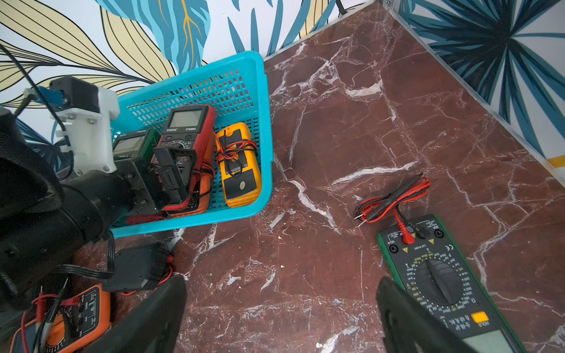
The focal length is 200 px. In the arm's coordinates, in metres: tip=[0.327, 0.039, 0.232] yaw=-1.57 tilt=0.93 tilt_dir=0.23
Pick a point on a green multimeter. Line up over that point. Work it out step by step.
Green multimeter: at (430, 270)
Going straight down, the gripper lands at: (321, 278)
Offset right in the picture ≈ 0.129 m
Offset up in the picture ≈ 0.011 m
Picture right, in the arm's axes = (cos(yaw), sin(yaw)) = (cos(-1.57), sin(-1.57)) = (0.001, -1.000)
Picture up, in the arm's axes = (-sin(yaw), cos(yaw)) = (1.000, 0.001)
Move = offset right × picture right + offset up × picture up = 0.129 × (0.001, -1.000) + 0.011 × (1.000, 0.001) = (0.011, -0.129) m
New position = tip + move = (0.327, 0.039) + (0.011, -0.129) = (0.338, -0.090) m
Length of the move = √(0.011² + (-0.129)²) = 0.129 m
Lined up to begin with (within 0.02 m)? 0.129 ≥ 0.02, so no
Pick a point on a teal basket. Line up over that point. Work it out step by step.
Teal basket: at (228, 83)
Going straight down, the gripper lands at: (321, 278)
Offset right in the picture ≈ -0.140 m
Offset up in the picture ≈ 0.305 m
Picture right, in the arm's axes = (cos(yaw), sin(yaw)) = (cos(-1.57), sin(-1.57)) = (0.001, -1.000)
Picture up, in the arm's axes = (-sin(yaw), cos(yaw)) = (1.000, 0.001)
Move = offset right × picture right + offset up × picture up = -0.140 × (0.001, -1.000) + 0.305 × (1.000, 0.001) = (0.305, 0.140) m
New position = tip + move = (0.327, 0.039) + (0.305, 0.140) = (0.632, 0.179) m
Length of the move = √(0.305² + 0.140²) = 0.336 m
Lined up to begin with (within 0.02 m)? 0.336 ≥ 0.02, so no
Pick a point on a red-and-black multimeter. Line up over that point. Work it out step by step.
Red-and-black multimeter: at (191, 120)
Going straight down, the gripper lands at: (321, 278)
Offset right in the picture ≈ -0.203 m
Offset up in the picture ≈ 0.235 m
Picture right, in the arm's axes = (cos(yaw), sin(yaw)) = (cos(-1.57), sin(-1.57)) = (0.001, -1.000)
Picture up, in the arm's axes = (-sin(yaw), cos(yaw)) = (1.000, 0.001)
Move = offset right × picture right + offset up × picture up = -0.203 × (0.001, -1.000) + 0.235 × (1.000, 0.001) = (0.235, 0.203) m
New position = tip + move = (0.327, 0.039) + (0.235, 0.203) = (0.562, 0.242) m
Length of the move = √(0.235² + 0.203²) = 0.311 m
Lined up to begin with (within 0.02 m)? 0.311 ≥ 0.02, so no
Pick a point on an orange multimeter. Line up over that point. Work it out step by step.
Orange multimeter: at (89, 314)
Going straight down, the gripper lands at: (321, 278)
Offset right in the picture ≈ -0.390 m
Offset up in the picture ≈ -0.059 m
Picture right, in the arm's axes = (cos(yaw), sin(yaw)) = (cos(-1.57), sin(-1.57)) = (0.001, -1.000)
Picture up, in the arm's axes = (-sin(yaw), cos(yaw)) = (1.000, 0.001)
Move = offset right × picture right + offset up × picture up = -0.390 × (0.001, -1.000) + (-0.059) × (1.000, 0.001) = (-0.059, 0.390) m
New position = tip + move = (0.327, 0.039) + (-0.059, 0.390) = (0.268, 0.429) m
Length of the move = √((-0.059)² + 0.390²) = 0.394 m
Lined up to begin with (within 0.02 m)? 0.394 ≥ 0.02, so no
